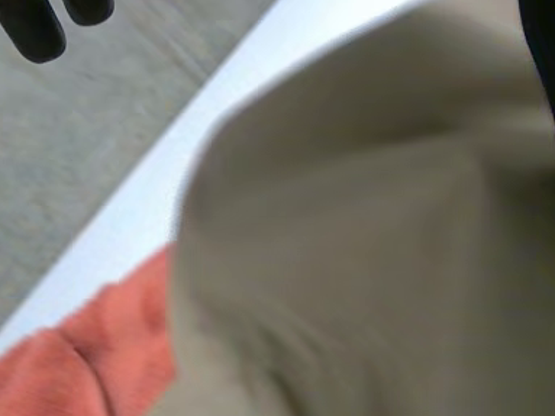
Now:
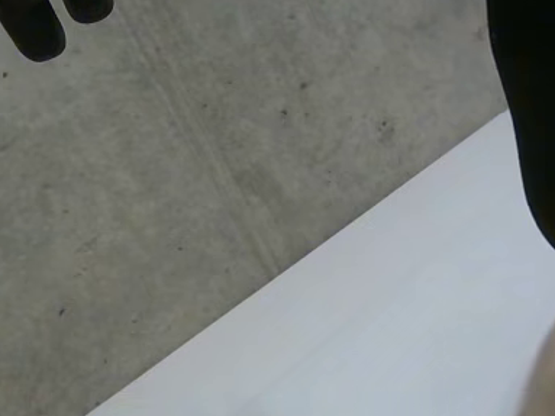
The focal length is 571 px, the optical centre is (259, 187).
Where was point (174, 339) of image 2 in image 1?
[116, 176]
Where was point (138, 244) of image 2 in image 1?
[39, 83]
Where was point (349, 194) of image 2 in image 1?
out of view
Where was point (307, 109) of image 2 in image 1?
out of view
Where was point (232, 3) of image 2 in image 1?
out of view
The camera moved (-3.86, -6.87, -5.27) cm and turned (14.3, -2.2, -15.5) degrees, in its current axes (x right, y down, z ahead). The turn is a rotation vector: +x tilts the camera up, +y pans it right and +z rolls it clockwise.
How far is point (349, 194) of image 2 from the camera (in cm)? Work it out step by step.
Match in image 1: out of view, so can't triangulate
Depth by eye ≈ 67.4 cm
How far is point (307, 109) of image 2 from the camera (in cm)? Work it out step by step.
Match in image 1: out of view, so can't triangulate
Depth by eye ≈ 64.7 cm
